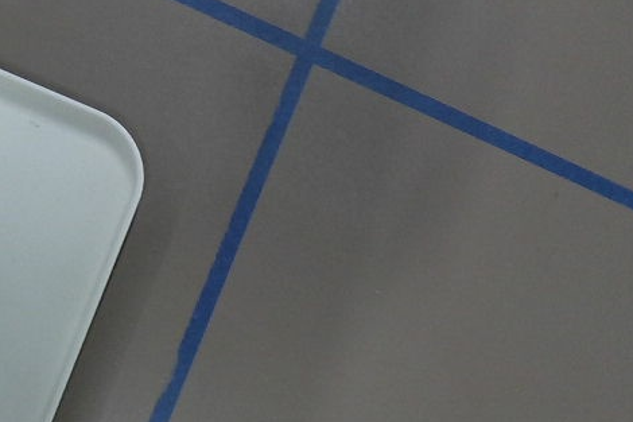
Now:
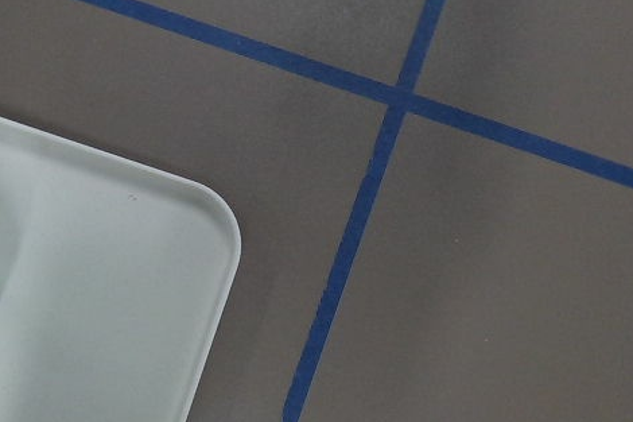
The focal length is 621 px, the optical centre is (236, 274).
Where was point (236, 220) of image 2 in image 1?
[140, 155]
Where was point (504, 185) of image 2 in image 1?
[401, 142]
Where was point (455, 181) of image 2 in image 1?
[357, 135]
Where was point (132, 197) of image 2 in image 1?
[36, 124]
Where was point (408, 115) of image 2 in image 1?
[315, 67]
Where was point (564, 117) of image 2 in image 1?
[460, 83]
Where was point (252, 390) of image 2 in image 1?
[148, 327]
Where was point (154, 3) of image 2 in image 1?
out of view
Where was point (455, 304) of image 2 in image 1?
[350, 253]
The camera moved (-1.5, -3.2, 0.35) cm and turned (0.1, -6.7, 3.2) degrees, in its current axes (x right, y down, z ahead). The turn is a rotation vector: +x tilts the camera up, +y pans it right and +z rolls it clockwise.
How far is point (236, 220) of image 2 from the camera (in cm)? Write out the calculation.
In image 1: (140, 155)
Lens distortion: small
Without the rotation = (140, 155) rotated by (-0.1, 6.7, -3.2) degrees = (207, 161)
Disparity in y = 161 - 220 = -59 px
Pixels from centre = 161 - 274 = -113 px
Depth = (focal length · move down - pixels from centre · move ahead) / disparity = (621 · (-3.2) - (-113) · 0.35) / (-59) = (-1987.2 - (-39.55)) / (-59) = -1947.65 / (-59) = 33.0 cm
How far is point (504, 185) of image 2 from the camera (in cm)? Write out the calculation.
In image 1: (401, 142)
Lens distortion: small
Without the rotation = (401, 142) rotated by (-0.1, 6.7, -3.2) degrees = (473, 127)
Disparity in y = 127 - 185 = -58 px
Pixels from centre = 127 - 274 = -147 px
Depth = (focal length · move down - pixels from centre · move ahead) / disparity = (621 · (-3.2) - (-147) · 0.35) / (-58) = (-1987.2 - (-51.45)) / (-58) = -1935.75 / (-58) = 33.4 cm
